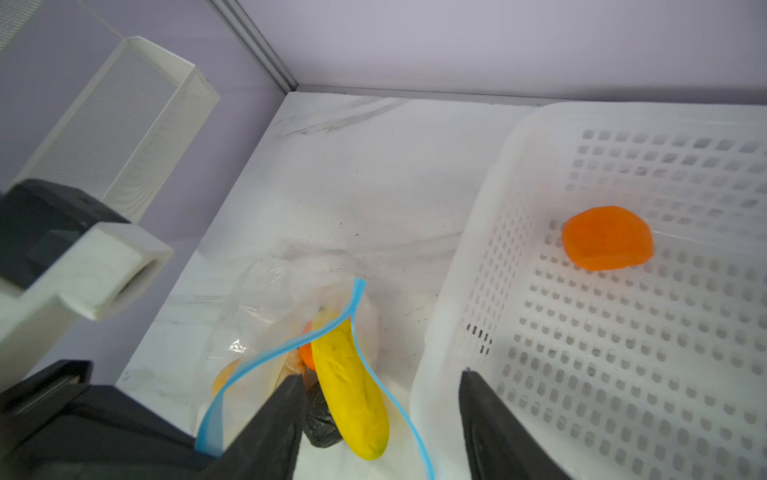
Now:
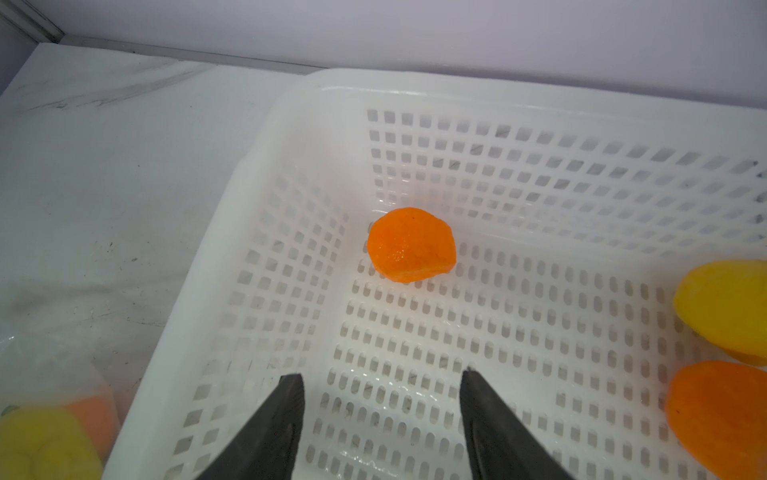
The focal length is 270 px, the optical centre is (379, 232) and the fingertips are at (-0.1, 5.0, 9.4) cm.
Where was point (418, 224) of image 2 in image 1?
[620, 221]
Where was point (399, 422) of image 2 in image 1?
[584, 381]
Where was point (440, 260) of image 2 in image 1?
[637, 254]
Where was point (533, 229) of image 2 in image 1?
[743, 236]
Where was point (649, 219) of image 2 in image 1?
out of view
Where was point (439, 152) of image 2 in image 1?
[646, 162]
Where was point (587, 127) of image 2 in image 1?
out of view
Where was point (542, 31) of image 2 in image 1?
out of view
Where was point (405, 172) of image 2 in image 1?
[602, 178]
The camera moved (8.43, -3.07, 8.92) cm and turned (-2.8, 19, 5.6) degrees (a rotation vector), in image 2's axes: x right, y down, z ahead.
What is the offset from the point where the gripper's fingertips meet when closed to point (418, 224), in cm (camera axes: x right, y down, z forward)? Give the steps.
In image 1: (620, 221)
Lens distortion: small
With the camera's turn undone = (620, 221) rotated by (2.8, -19, -5.6) degrees = (491, 196)
Disparity in x = 491 - 418 = 73 px
Pixels from centre = 491 - 379 = 112 px
Depth = (focal length * move right - pixels from centre * move ahead) / disparity = (270 * 8.43 - 112 * 8.92) / 73 = (2276.1 - 999.04) / 73 = 1277.06 / 73 = 17.5 cm
Right of the camera = (x - centre x) * depth / focal length = (418 - 379) * 17.5 / 270 = 2.5 cm
Down from the camera = (y - centre y) * depth / focal length = (224 - 232) * 17.5 / 270 = -0.5 cm
From the fingertips = (right, down, depth) - fingertips = (2.5, -0.5, 17.5) - (-0.1, 5.0, 9.4) = (2.6, -5.5, 8.1) cm
Between the fingers? no
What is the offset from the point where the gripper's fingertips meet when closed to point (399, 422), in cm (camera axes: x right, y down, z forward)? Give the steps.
In image 1: (584, 381)
Lens distortion: small
With the camera's turn undone = (584, 381) rotated by (2.8, -19, -5.6) degrees = (475, 329)
Disparity in y = 329 - 422 = -93 px
Pixels from centre = 329 - 232 = 97 px
Depth = (focal length * move down - pixels from centre * move ahead) / disparity = (270 * (-3.07) - 97 * 8.92) / (-93) = (-828.9 - 865.24) / (-93) = -1694.14 / (-93) = 18.2 cm
Right of the camera ~ 1.4 cm
Down from the camera ~ 12.0 cm
From the fingertips = (right, down, depth) - fingertips = (1.4, 12.0, 18.2) - (-0.1, 5.0, 9.4) = (1.5, 7.0, 8.8) cm
Between the fingers? no
